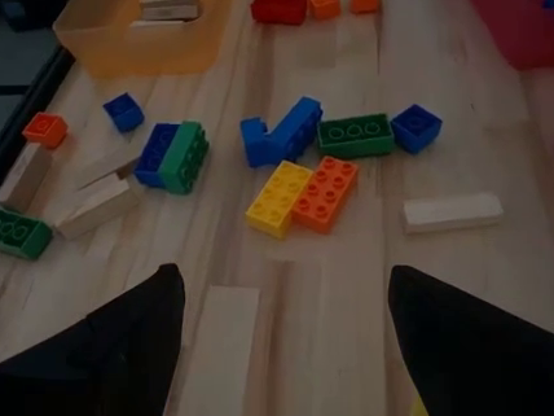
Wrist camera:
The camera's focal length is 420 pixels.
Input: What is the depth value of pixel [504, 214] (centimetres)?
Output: Around 34.1 cm.
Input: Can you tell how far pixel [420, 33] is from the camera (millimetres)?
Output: That's 487 mm.
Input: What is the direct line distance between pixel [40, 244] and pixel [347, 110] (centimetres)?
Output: About 31.9 cm.
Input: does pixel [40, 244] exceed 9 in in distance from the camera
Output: yes
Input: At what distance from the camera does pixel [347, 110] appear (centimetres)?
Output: Pixel [347, 110] sits about 42.9 cm away.
